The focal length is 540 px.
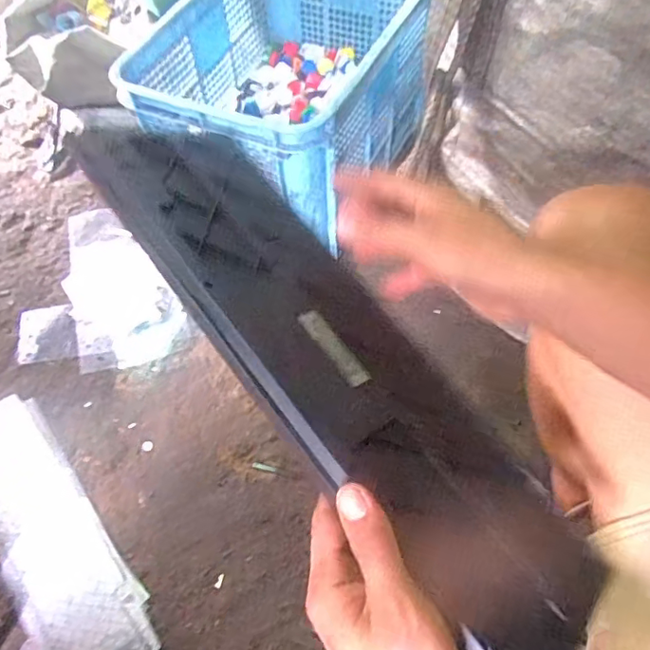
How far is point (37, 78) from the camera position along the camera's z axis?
1.046 m

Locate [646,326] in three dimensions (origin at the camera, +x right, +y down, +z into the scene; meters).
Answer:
(0.181, 0.002, 0.317)

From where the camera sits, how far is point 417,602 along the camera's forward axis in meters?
0.251

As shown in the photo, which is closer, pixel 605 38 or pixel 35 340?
pixel 605 38

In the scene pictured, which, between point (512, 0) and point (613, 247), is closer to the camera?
point (613, 247)

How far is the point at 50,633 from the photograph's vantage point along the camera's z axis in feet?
2.095

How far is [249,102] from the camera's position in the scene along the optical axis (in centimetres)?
106.8

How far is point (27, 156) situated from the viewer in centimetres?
112.8

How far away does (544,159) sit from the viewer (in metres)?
0.612

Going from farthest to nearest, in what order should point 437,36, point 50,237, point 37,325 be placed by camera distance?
point 50,237 > point 37,325 > point 437,36

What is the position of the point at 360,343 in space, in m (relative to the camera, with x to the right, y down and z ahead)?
(0.024, 0.013, 0.374)

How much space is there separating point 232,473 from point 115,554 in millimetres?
191

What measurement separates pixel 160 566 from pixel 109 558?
7.0 cm

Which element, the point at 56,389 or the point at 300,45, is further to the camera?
the point at 300,45

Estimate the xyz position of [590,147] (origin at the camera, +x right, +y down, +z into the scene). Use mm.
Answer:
(254, -168, 550)

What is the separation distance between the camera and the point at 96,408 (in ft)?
2.706

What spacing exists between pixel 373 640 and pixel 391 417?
134 mm

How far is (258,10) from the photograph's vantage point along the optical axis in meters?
1.053

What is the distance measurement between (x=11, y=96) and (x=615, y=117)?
1.236 metres

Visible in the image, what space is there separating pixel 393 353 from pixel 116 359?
0.625 m

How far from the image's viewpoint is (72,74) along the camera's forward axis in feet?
3.392

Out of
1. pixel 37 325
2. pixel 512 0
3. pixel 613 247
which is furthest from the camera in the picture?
pixel 37 325

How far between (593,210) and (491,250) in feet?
0.433
